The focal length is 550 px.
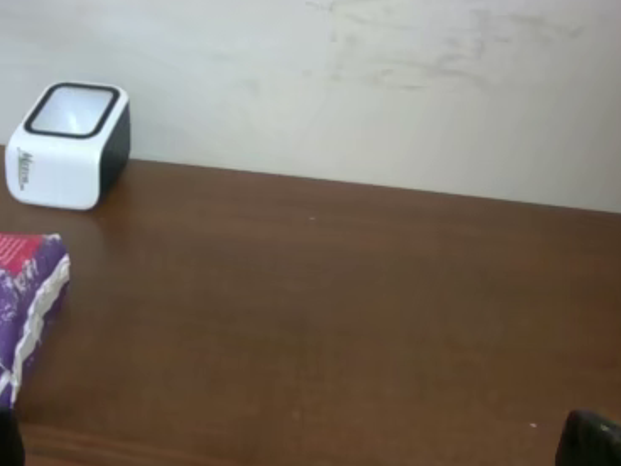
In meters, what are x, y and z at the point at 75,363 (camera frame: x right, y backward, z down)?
(-0.148, -0.336, 0.082)

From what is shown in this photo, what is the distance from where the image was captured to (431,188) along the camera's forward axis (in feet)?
2.08

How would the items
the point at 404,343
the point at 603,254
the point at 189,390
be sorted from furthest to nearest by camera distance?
the point at 603,254
the point at 404,343
the point at 189,390

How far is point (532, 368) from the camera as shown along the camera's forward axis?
38.0cm

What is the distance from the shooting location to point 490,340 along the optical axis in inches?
15.87

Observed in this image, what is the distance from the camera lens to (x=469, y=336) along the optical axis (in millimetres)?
405

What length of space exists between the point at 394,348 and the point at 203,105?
35.6 centimetres

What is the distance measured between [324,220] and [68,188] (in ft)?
0.80

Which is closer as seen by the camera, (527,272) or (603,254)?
(527,272)

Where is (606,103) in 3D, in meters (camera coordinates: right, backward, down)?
(0.308, -0.580, -0.134)

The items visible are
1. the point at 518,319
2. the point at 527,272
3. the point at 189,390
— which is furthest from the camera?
the point at 527,272

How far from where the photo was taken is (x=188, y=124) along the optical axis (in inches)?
24.06

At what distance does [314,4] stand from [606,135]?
339 mm

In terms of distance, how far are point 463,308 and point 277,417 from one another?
0.623 feet

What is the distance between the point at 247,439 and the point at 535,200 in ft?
1.54

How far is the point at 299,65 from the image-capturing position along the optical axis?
1.884ft

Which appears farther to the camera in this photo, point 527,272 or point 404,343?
point 527,272

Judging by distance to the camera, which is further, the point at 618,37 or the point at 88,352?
the point at 618,37

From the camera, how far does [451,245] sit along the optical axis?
527mm

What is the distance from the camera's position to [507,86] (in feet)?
1.89

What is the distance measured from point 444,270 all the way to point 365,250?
71 millimetres

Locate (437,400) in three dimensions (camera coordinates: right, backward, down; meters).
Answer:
(0.079, -0.343, 0.105)

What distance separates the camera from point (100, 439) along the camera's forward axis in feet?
0.95
